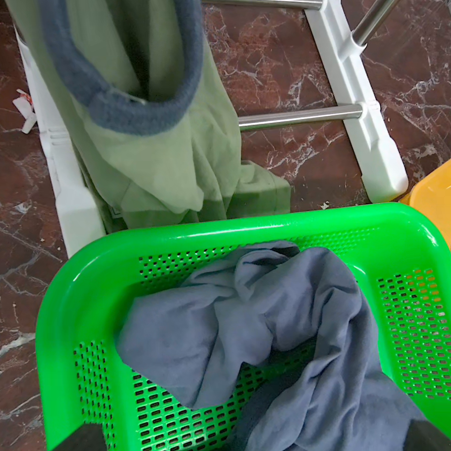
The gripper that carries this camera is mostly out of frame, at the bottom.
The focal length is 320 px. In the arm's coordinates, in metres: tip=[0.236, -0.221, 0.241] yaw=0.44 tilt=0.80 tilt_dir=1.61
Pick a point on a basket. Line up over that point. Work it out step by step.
Basket: pixel (388, 243)
Spot straight below the gripper: (171, 382)
Error right in the image ≈ 0.228 m
Error up in the image ≈ 0.132 m
Image right, in the arm's axes = (cos(yaw), sin(yaw)) = (cos(0.44), sin(0.44)) = (0.905, 0.426)
Image up, in the arm's axes = (-sin(yaw), cos(yaw)) = (-0.426, 0.905)
Move = error right × image right + error up × image up = 0.228 × (0.905, 0.426) + 0.132 × (-0.426, 0.905) = (0.150, 0.217) m
New position = tip + move = (0.236, -0.221) + (0.150, 0.217) = (0.386, -0.004) m
Length of the move = √(0.150² + 0.217²) = 0.264 m
Lined up before moving (within 0.02 m)? 0.264 ≥ 0.02, so no
